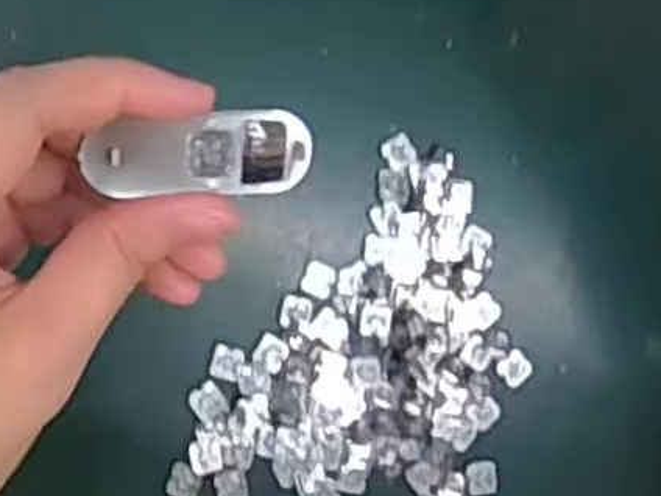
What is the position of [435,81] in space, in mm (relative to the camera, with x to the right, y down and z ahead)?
(35, -56, 362)

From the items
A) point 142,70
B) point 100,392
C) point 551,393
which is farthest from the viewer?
point 551,393

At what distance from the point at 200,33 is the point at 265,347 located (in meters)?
0.10

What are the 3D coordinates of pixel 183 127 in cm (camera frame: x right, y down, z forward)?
(-3.3, -2.7, 23.5)

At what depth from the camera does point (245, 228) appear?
0.35m

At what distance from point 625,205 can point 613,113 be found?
0.104 ft

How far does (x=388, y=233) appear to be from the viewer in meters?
0.36

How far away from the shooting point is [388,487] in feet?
1.19

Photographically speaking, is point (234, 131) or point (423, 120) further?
point (423, 120)

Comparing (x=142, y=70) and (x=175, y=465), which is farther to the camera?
(x=175, y=465)

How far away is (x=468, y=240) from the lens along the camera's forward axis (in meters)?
0.37

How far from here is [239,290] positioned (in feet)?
1.15

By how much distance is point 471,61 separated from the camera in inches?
14.37

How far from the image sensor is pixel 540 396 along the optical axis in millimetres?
375

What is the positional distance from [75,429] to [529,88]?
18.8 cm

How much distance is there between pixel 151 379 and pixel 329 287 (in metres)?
0.07

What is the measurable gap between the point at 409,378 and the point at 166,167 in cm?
15.3

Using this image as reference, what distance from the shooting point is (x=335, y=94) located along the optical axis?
1.170 ft

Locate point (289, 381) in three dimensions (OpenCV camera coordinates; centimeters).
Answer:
(-1.4, 4.3, 35.2)

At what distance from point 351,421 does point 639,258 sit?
115mm

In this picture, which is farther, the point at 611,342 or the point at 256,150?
the point at 611,342

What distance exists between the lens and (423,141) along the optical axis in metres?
0.36

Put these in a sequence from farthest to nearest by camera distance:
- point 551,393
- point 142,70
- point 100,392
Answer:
1. point 551,393
2. point 100,392
3. point 142,70
